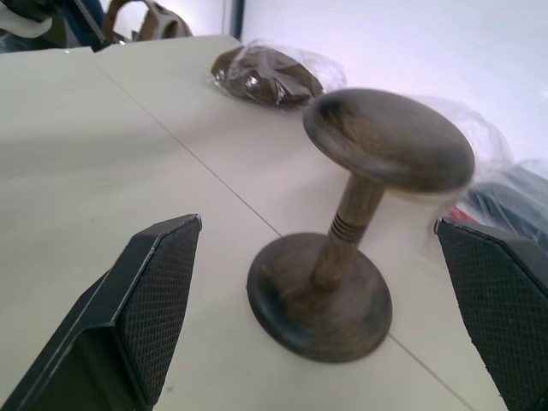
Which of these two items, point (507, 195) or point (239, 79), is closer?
point (507, 195)

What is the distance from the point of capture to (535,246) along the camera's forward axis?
7.2 centimetres

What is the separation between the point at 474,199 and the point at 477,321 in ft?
1.60

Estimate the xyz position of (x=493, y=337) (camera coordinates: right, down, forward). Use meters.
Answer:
(0.050, 0.029, 0.074)

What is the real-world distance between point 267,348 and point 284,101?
18.60 inches

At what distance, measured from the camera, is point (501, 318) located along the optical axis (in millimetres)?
71

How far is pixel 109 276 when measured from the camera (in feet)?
0.21

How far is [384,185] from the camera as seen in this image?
209 mm

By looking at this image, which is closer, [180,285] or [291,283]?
[180,285]

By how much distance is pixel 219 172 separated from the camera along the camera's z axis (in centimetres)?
49.3

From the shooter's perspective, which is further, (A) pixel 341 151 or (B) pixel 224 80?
(B) pixel 224 80

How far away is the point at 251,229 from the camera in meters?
0.43

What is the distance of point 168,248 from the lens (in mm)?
76

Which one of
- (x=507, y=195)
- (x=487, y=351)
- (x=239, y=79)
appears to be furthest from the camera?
(x=239, y=79)

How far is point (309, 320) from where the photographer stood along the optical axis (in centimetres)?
33.2

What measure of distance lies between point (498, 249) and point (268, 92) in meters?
0.61

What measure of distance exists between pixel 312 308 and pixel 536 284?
0.960ft

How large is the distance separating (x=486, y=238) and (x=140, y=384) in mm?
81

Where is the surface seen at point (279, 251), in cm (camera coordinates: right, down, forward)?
(1.2, 5.3, 39.4)

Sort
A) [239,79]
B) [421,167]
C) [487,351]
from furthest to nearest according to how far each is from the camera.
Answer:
1. [239,79]
2. [421,167]
3. [487,351]

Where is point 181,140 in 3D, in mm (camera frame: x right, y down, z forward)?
(-138, -103, 531)

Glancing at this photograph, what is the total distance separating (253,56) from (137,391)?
662mm

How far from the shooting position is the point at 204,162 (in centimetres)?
50.3
